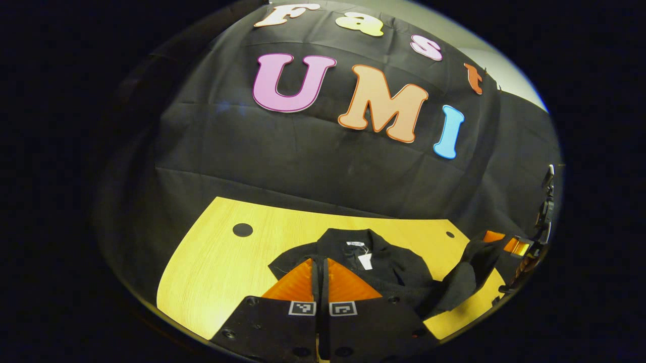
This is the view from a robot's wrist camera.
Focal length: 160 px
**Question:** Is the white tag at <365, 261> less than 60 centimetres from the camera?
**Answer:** Yes

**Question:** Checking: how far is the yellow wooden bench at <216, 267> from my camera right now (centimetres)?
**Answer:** 21.3 centimetres

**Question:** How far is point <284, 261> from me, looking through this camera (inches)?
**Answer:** 11.2 inches

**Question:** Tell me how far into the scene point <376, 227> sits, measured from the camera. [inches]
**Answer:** 20.2 inches

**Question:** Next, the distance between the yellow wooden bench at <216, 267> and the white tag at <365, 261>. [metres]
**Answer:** 0.336 metres

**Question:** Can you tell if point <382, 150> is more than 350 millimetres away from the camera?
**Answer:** Yes

